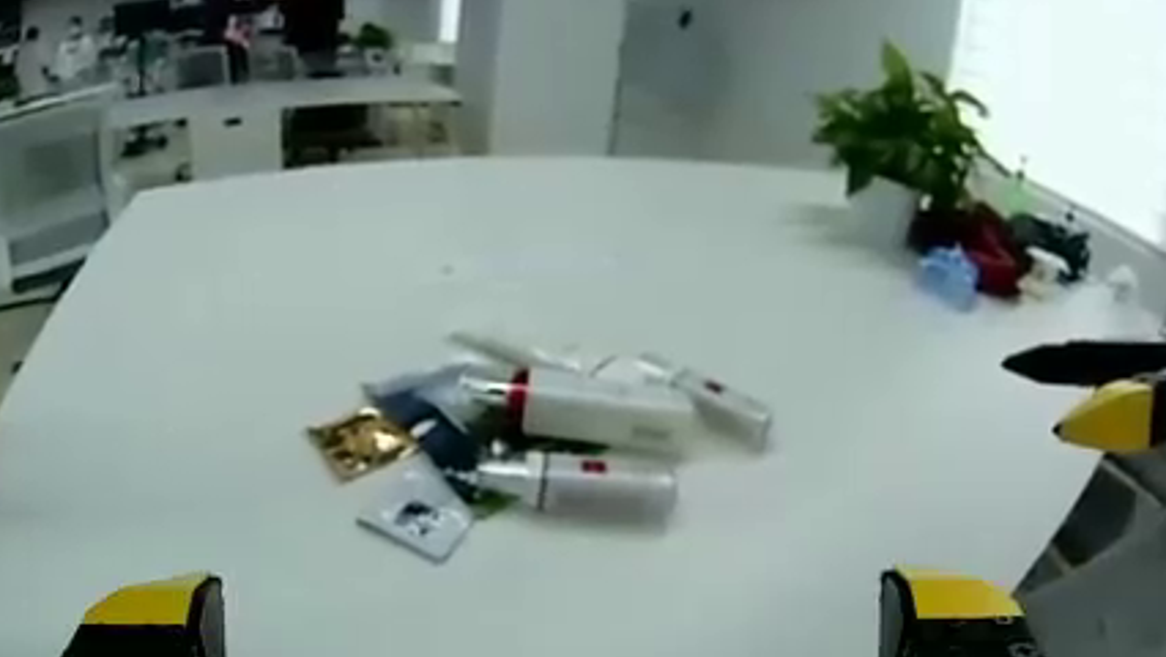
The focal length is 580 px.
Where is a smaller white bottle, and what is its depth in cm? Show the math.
Location: (543, 401)
Edges: (464, 393), (692, 422)
Size in the image = √((692 − 464)² + (422 − 393)²) = 230 px
Actual size ≈ 16.1 cm
Depth = focal length × actual size ÷ size in the image = 580 × 16.1 ÷ 230 = 40.6 cm
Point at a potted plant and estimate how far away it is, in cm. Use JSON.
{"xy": [901, 138], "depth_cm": 85.3}
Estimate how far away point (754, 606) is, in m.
0.288
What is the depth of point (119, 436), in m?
0.352
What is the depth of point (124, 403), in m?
0.385
